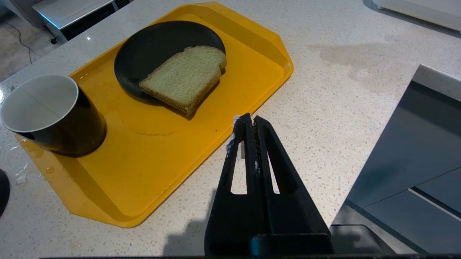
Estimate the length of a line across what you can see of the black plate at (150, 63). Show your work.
True size: about 19.9 cm
Edge pixels: (120, 85), (204, 25)
Size in the image = sqrt((204 - 120)^2 + (85 - 25)^2) = 103 px
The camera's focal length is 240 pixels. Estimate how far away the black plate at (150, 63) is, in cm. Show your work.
Distance from the camera = focal length * true size / size in the image = 240 * 19.9 / 103 = 46.4 cm
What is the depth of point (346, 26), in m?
0.495
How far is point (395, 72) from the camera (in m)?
0.429
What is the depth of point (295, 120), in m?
0.381
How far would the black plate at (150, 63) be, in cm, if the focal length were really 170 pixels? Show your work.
Distance from the camera = focal length * true size / size in the image = 170 * 19.9 / 103 = 32.8 cm
